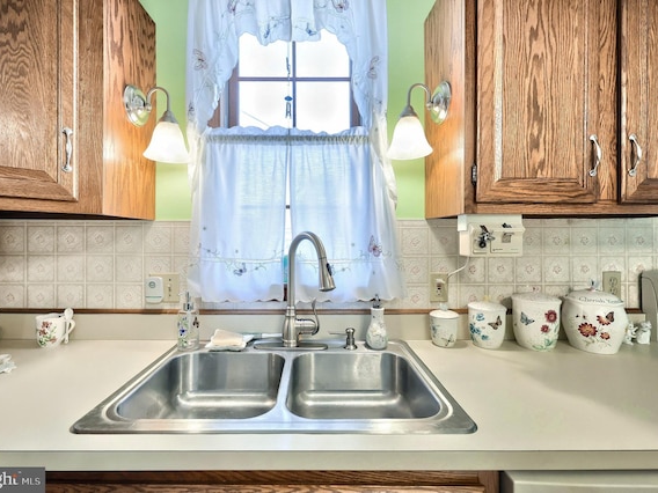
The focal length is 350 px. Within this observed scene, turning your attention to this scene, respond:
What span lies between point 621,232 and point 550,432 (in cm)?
106

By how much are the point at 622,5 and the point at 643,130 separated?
369 millimetres

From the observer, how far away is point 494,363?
1.07 metres

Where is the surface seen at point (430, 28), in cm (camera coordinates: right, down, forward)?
(38, -81, 128)

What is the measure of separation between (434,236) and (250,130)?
820mm

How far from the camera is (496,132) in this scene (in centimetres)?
99

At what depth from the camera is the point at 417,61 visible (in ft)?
4.48

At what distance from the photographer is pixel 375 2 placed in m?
1.28

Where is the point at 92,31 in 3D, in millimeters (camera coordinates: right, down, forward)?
(-691, -627, 1025)

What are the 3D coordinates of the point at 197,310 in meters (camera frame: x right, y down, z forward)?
(-0.49, 0.24, 1.30)

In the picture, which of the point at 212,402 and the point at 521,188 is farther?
the point at 212,402

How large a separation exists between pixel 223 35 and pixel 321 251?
2.90 ft

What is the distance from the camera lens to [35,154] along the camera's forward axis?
0.94m

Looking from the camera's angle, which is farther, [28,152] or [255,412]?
[255,412]

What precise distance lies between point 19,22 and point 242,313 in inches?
41.6

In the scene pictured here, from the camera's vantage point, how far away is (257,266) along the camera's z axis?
1304 millimetres

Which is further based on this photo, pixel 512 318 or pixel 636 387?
pixel 512 318

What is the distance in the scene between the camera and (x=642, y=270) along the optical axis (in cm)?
134

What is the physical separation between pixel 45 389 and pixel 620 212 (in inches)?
66.2

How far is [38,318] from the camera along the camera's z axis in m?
1.23

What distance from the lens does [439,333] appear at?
1.24 metres
